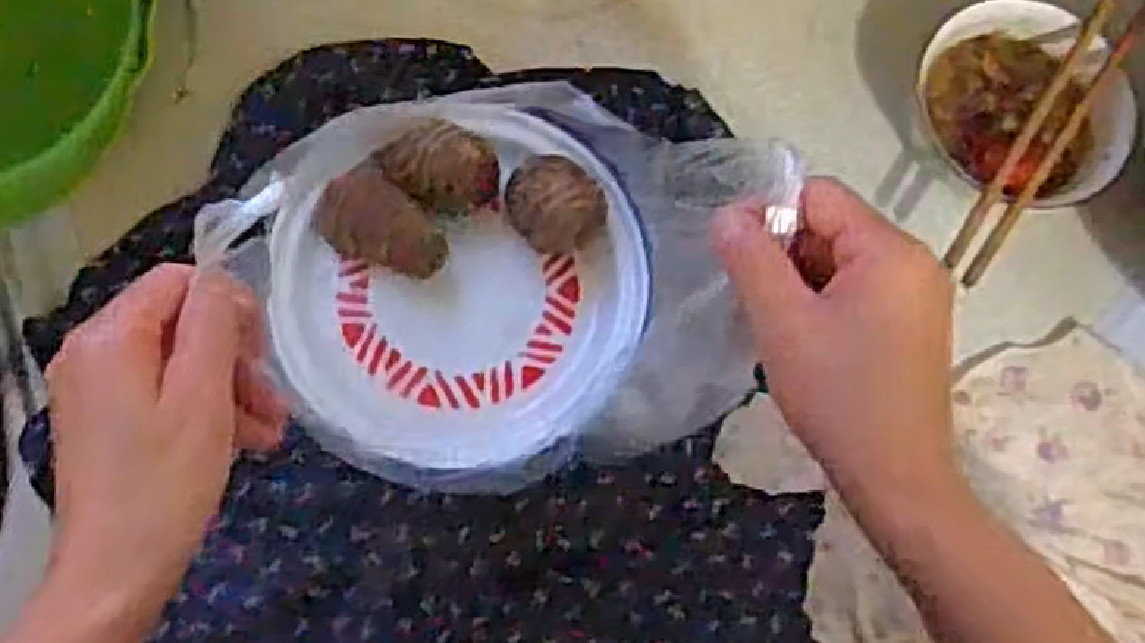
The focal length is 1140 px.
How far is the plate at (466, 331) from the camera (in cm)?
49.1
